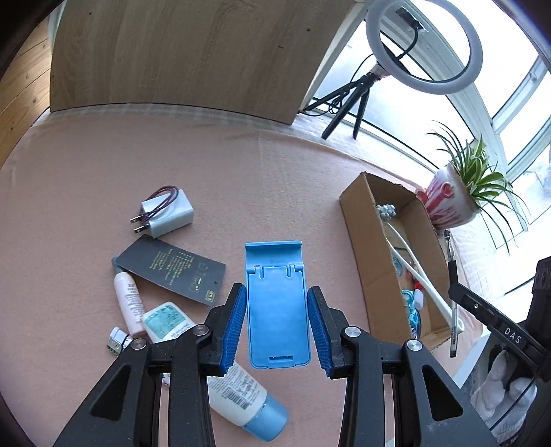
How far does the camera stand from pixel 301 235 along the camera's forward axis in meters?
0.259

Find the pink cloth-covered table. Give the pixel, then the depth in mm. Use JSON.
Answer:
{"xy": [258, 178], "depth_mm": 278}

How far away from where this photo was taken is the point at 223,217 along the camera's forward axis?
0.749 feet

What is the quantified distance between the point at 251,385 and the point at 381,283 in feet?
0.606

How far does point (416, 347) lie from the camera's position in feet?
0.201

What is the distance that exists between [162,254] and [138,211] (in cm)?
5.9

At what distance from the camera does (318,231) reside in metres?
0.273

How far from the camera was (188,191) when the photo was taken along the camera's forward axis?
226 millimetres

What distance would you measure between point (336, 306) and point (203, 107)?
38.6 centimetres

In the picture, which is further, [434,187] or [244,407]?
[434,187]

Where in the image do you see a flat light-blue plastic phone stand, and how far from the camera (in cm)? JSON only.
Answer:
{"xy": [277, 306], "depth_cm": 11.3}

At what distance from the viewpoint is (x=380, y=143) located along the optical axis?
58.5cm

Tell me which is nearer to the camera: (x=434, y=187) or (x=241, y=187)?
(x=241, y=187)

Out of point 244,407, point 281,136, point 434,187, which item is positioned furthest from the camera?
point 434,187

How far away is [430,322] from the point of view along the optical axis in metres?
0.272

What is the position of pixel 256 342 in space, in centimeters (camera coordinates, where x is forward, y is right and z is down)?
(10.3, -1.1, 5.8)

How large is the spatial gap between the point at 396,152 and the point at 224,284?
721 mm

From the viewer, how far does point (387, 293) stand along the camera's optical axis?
218mm

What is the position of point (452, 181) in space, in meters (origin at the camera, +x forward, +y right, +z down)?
(0.356, 0.412, -0.125)
